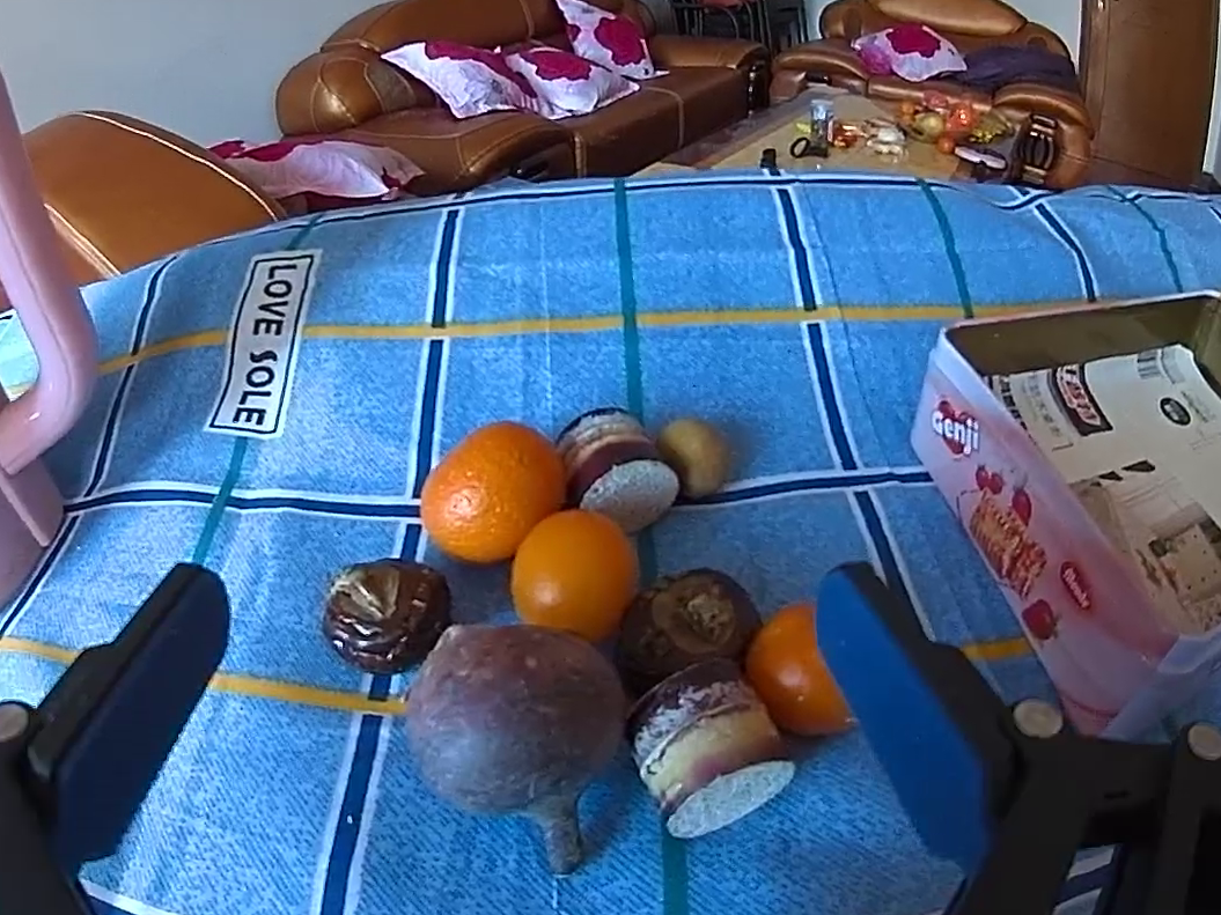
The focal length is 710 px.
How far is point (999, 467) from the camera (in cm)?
18.1
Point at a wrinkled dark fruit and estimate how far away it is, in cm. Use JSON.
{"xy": [384, 617], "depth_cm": 18.4}
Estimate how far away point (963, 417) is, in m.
0.202
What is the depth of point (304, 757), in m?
0.163
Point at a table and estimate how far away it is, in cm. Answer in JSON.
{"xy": [772, 270], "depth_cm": 29.0}
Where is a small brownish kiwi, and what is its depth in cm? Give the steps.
Pixel: (693, 454)
Opposite edges: (676, 418), (718, 490)
Span in pixels = sqrt((718 - 676)**2 + (490 - 418)**2) = 83 px
Real span ~ 2.8 cm
Depth = focal length * real span / span in pixels = 710 * 2.8 / 83 = 24.0 cm
